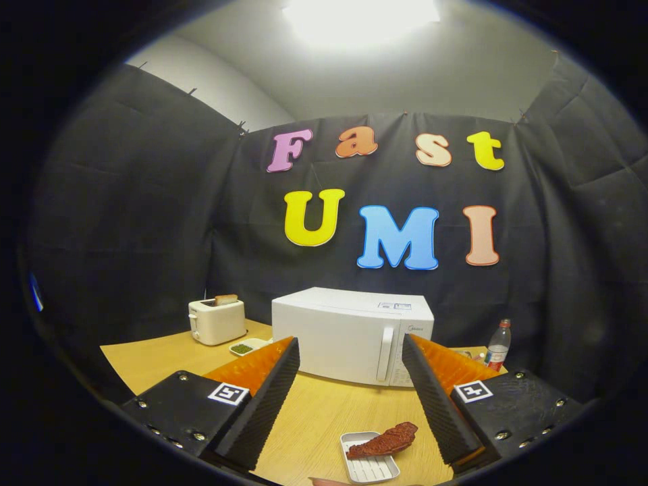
Measured from the camera, the farther of the surface at [180, 291] and the surface at [534, 318] is the surface at [180, 291].
Depth comparison of the surface at [410, 98] and the surface at [541, 214]: the farther is the surface at [410, 98].
Relative to the surface at [383, 345], the surface at [372, 154] is further back by 0.591 m.
As the crow flies, the surface at [180, 291] to the surface at [372, 154] is 1.261 m.
The surface at [368, 100] is at a depth of 2.062 m.
